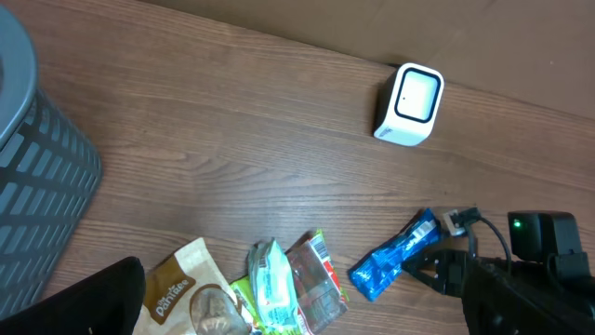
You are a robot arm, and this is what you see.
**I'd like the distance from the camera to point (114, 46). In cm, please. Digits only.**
49.7

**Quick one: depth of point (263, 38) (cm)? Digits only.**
56.0

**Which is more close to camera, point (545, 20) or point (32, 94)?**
point (32, 94)

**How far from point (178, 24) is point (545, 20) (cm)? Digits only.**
59.8

